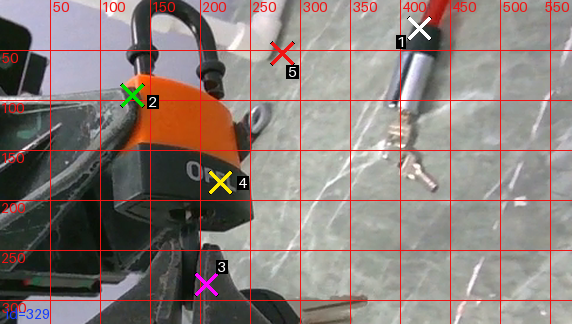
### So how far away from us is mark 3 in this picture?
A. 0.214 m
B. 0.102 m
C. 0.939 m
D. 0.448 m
B

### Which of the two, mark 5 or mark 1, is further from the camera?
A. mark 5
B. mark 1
A

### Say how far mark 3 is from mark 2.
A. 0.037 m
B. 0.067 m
B

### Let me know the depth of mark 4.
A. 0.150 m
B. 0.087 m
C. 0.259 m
A

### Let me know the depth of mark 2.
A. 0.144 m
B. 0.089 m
A

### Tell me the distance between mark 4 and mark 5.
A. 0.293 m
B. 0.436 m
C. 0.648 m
B

